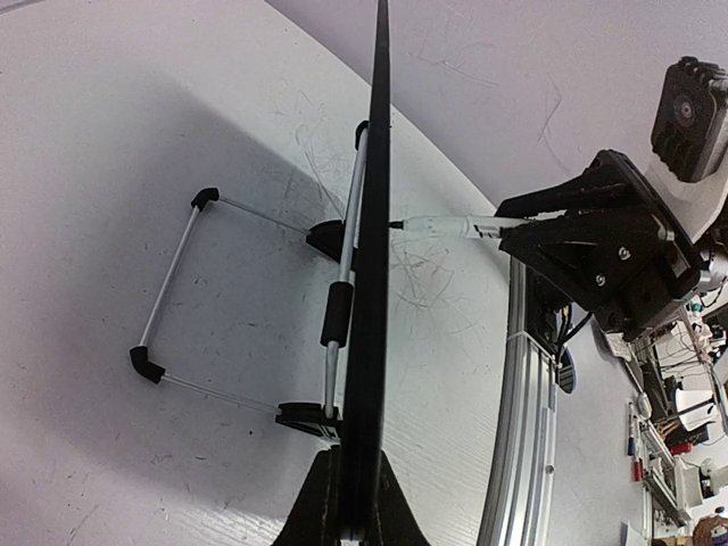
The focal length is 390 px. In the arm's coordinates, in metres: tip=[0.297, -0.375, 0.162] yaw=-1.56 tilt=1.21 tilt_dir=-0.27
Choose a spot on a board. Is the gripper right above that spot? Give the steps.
Board: pixel (375, 228)
Spot straight below the gripper: (202, 485)
Offset right in the picture ≈ -0.027 m (measured in the arm's xy plane; from this camera angle, the point appears right of the landing spot)
Offset up in the picture ≈ 0.035 m
Picture right, in the arm's axes = (cos(yaw), sin(yaw)) = (cos(-1.56), sin(-1.56)) = (0.011, -1.000)
Picture up, in the arm's axes = (-sin(yaw), cos(yaw)) = (1.000, 0.011)
Move = offset right * picture right + offset up * picture up = -0.027 * (0.011, -1.000) + 0.035 * (1.000, 0.011) = (0.035, 0.027) m
Target = tip + move = (0.297, -0.375) + (0.035, 0.027) = (0.332, -0.348) m
Distance to move = sqrt(0.035^2 + 0.027^2) = 0.044 m
Lined up (within 0.02 m)? 0.044 >= 0.02, so no
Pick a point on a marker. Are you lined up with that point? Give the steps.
Marker: pixel (449, 226)
Spot straight below the gripper: (202, 485)
Offset right in the picture ≈ 0.042 m
Offset up in the picture ≈ 0.100 m
Picture right, in the arm's axes = (cos(yaw), sin(yaw)) = (cos(-1.56), sin(-1.56)) = (0.011, -1.000)
Picture up, in the arm's axes = (-sin(yaw), cos(yaw)) = (1.000, 0.011)
Move = offset right * picture right + offset up * picture up = 0.042 * (0.011, -1.000) + 0.100 * (1.000, 0.011) = (0.100, -0.041) m
Target = tip + move = (0.297, -0.375) + (0.100, -0.041) = (0.397, -0.416) m
Distance to move = sqrt(0.100^2 + (-0.041)^2) = 0.108 m
Lined up (within 0.02 m)? 0.108 >= 0.02, so no
